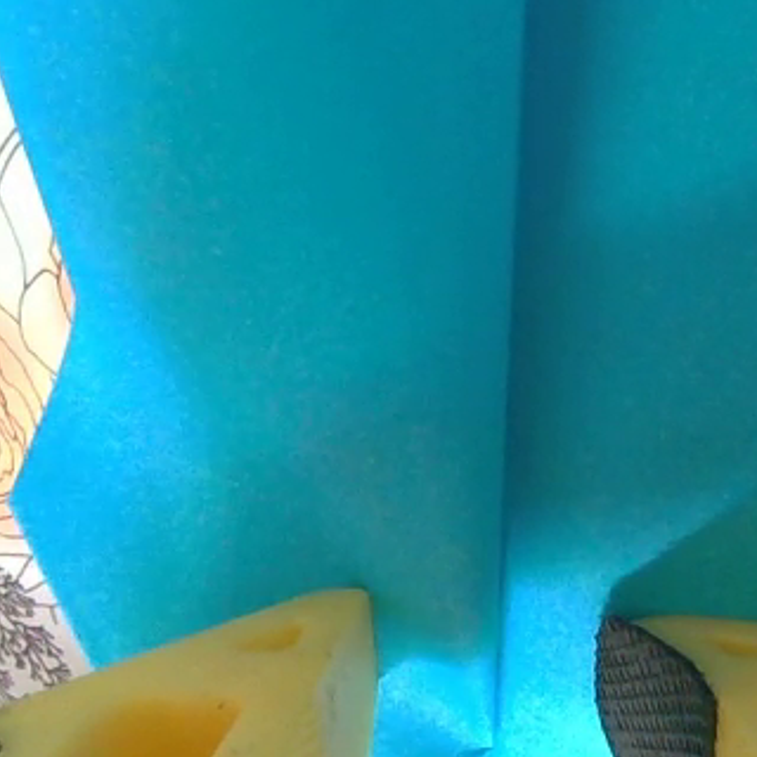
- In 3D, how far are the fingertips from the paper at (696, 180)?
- 5.2 centimetres
